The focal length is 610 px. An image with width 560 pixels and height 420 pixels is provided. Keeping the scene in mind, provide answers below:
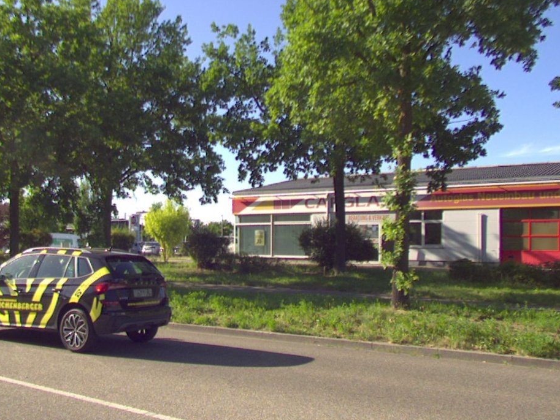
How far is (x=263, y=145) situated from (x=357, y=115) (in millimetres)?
8087

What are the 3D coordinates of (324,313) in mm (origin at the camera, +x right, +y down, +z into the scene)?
(832, 1973, 12255)

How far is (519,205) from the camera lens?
30257 millimetres

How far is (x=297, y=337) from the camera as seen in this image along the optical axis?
10856 mm

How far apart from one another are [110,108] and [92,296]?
35.7 feet

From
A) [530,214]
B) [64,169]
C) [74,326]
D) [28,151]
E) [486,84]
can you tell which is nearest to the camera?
[74,326]

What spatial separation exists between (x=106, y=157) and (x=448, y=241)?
19372 millimetres

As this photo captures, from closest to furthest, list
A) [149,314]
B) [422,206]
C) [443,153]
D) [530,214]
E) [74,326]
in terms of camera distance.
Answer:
[149,314]
[74,326]
[422,206]
[443,153]
[530,214]

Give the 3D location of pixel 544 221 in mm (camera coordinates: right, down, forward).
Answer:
(11552, 526, 30022)

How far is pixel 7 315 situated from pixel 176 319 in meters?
3.08

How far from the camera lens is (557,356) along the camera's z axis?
938 centimetres

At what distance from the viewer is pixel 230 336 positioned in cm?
1144

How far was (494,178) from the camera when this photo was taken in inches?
1217

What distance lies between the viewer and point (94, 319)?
27.5ft

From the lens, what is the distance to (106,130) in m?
17.5

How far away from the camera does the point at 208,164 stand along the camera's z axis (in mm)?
29200

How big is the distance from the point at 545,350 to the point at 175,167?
17640 millimetres

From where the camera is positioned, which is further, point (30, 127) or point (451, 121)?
point (451, 121)

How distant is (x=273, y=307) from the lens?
525 inches

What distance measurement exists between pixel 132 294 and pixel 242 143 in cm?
1293

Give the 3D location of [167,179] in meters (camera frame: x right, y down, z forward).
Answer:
(-4.55, -1.18, 24.40)

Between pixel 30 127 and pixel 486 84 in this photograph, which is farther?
pixel 30 127

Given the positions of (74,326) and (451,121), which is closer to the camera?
(74,326)
